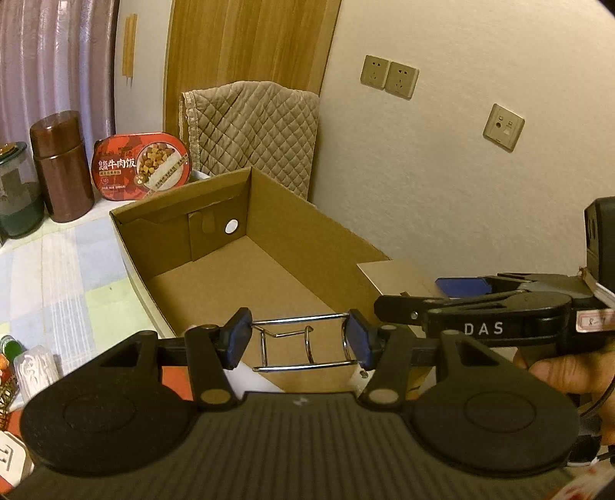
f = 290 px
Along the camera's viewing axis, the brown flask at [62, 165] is 360 millimetres out.
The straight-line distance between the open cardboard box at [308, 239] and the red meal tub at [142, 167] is 357 millimetres.
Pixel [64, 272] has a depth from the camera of 335 millimetres.
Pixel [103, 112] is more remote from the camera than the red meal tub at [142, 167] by 527 millimetres.
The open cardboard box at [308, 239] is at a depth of 374 millimetres.
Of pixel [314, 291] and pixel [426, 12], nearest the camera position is pixel [314, 291].
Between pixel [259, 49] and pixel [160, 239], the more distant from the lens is pixel [259, 49].
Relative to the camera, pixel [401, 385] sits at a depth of 63 millimetres.
